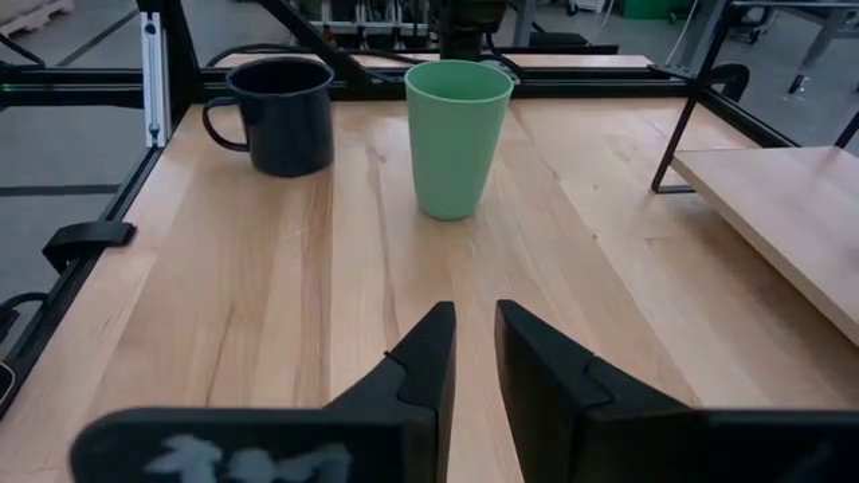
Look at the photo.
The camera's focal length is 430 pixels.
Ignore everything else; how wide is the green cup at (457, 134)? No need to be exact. 7 cm
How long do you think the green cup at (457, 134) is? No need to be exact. 14 cm
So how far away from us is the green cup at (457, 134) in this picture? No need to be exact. 33 cm
